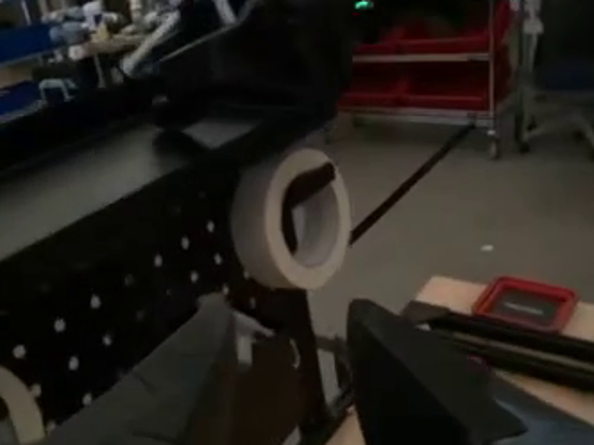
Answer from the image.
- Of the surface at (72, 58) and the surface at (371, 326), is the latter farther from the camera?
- no
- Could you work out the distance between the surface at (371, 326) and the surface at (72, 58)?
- Close to 3.79m.
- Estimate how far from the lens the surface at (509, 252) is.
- It's roughly 2.52m from the lens.
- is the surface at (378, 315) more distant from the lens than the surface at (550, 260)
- no
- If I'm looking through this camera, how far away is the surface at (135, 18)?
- 3.54m.
